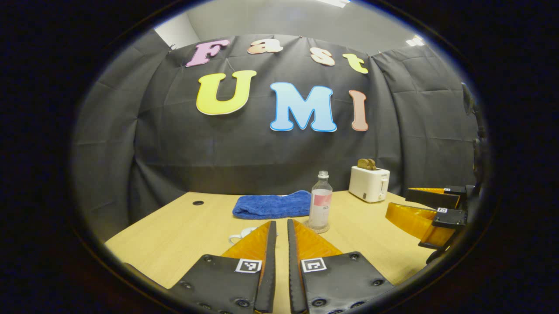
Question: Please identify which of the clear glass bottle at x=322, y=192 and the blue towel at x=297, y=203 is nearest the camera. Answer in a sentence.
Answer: The clear glass bottle at x=322, y=192 and the blue towel at x=297, y=203 differ in depth, and the closer of them is the clear glass bottle.

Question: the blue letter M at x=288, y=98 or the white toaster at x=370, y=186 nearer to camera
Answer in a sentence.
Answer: Of the blue letter M at x=288, y=98 and the white toaster at x=370, y=186, the camera is closer to the white toaster.

